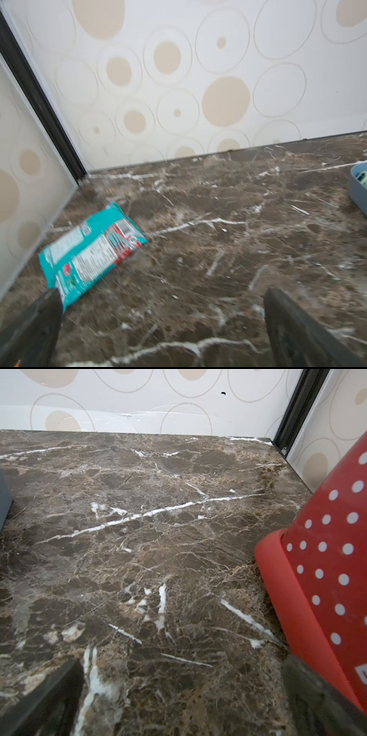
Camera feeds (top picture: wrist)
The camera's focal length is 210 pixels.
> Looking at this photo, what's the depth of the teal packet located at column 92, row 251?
About 32.5 centimetres.
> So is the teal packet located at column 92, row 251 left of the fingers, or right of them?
Left.
